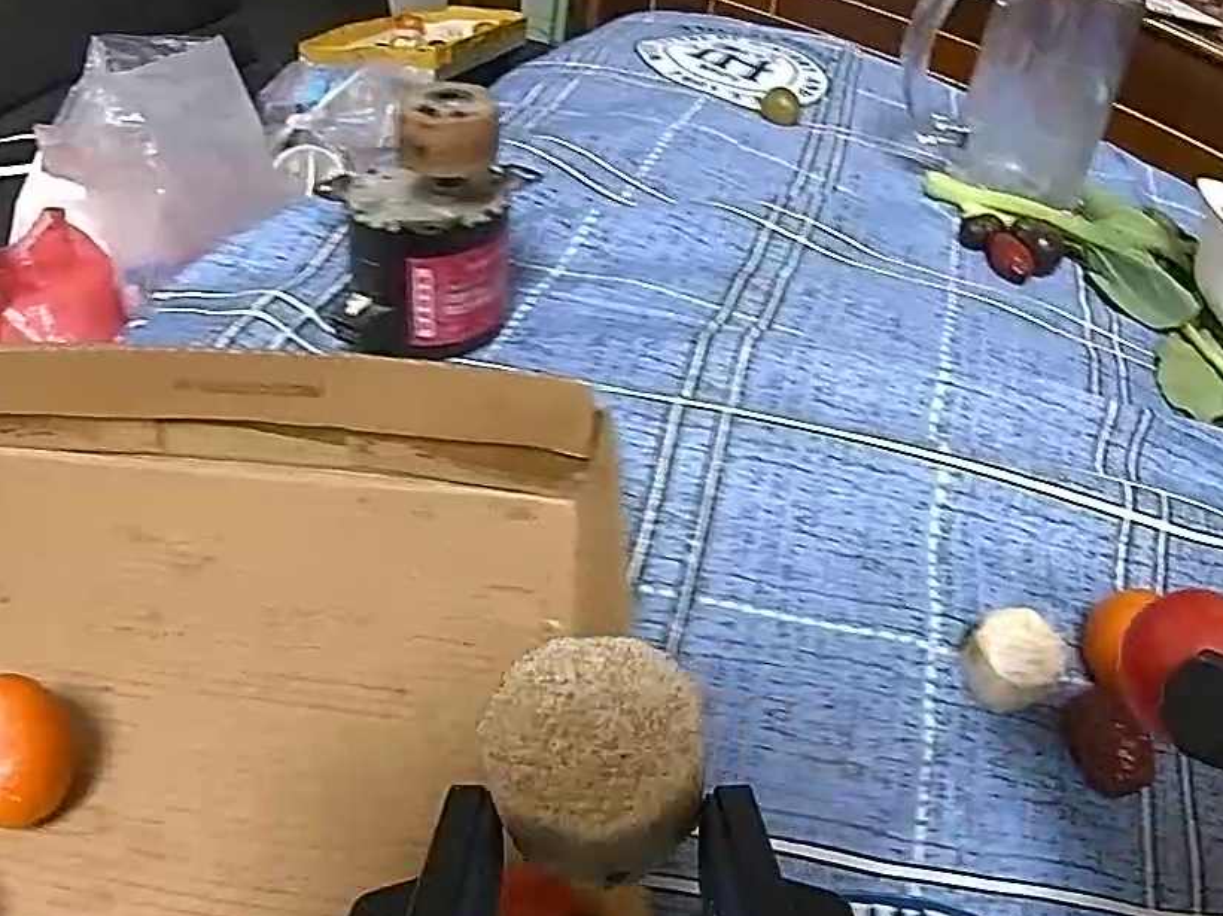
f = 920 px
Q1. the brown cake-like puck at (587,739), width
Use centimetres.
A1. about 2.7 centimetres

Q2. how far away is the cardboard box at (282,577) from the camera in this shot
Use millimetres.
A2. about 231 millimetres

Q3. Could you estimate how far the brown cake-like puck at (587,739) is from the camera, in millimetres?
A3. about 113 millimetres

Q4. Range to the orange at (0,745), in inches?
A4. about 6.2 inches

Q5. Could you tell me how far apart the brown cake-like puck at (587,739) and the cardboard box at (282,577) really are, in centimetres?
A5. about 14.4 centimetres

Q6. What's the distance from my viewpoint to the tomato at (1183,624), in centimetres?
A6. about 14.2 centimetres

